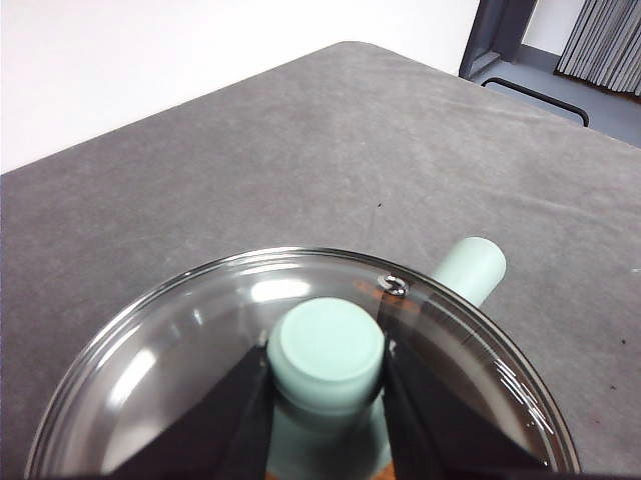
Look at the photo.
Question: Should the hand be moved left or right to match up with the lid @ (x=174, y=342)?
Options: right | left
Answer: left

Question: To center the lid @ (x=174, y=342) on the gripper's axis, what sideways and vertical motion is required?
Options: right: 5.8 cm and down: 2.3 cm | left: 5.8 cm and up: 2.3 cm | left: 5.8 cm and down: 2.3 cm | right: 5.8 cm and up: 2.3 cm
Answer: left: 5.8 cm and down: 2.3 cm

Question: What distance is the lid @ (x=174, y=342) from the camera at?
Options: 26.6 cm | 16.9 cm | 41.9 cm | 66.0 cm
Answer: 16.9 cm

